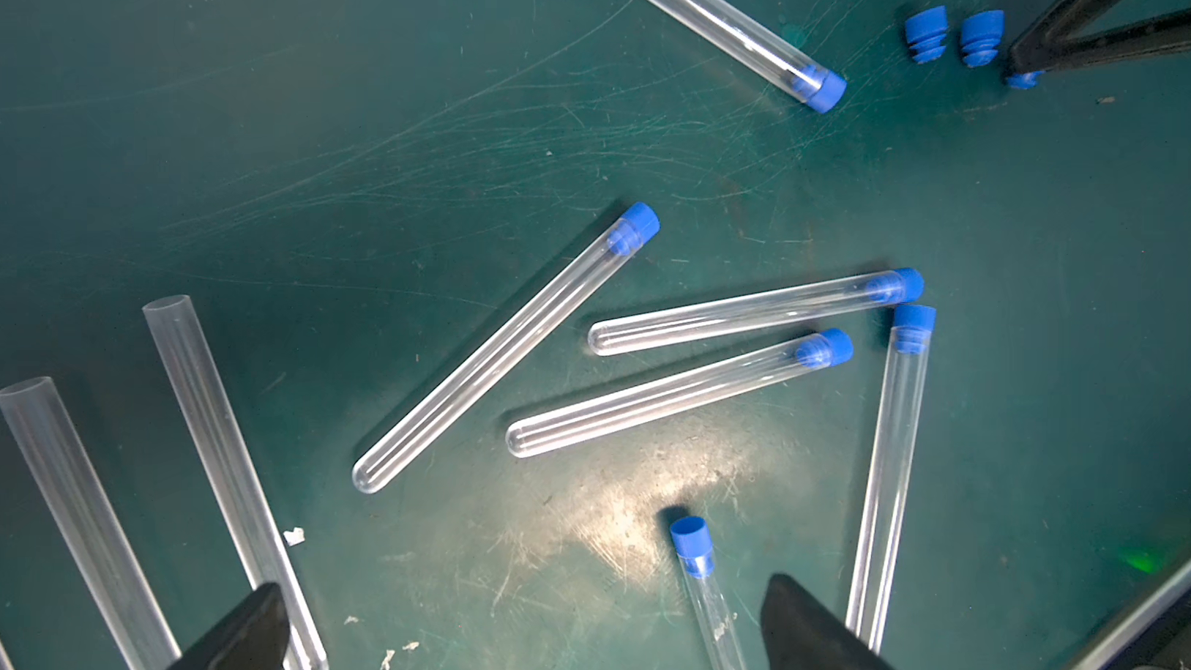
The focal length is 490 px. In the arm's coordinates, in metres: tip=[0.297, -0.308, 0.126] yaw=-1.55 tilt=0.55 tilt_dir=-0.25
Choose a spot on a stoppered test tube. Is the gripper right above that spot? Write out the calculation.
Stoppered test tube: at (803, 303)
Going straight down, the gripper lands at: (482, 441)
Offset right in the image ~ 0.148 m
Offset up in the image ~ 0.054 m
Image right, in the arm's axes = (cos(yaw), sin(yaw)) = (cos(-1.55), sin(-1.55)) = (0.021, -1.000)
Image up, in the arm's axes = (-sin(yaw), cos(yaw)) = (1.000, 0.021)
Move = offset right * image right + offset up * image up = 0.148 * (0.021, -1.000) + 0.054 * (1.000, 0.021) = (0.057, -0.147) m
Target = tip + move = (0.297, -0.308) + (0.057, -0.147) = (0.354, -0.455) m
Distance to move = sqrt(0.057**2 + (-0.147)**2) = 0.158 m
Lined up (within 0.02 m)? 0.158 >= 0.02, so no
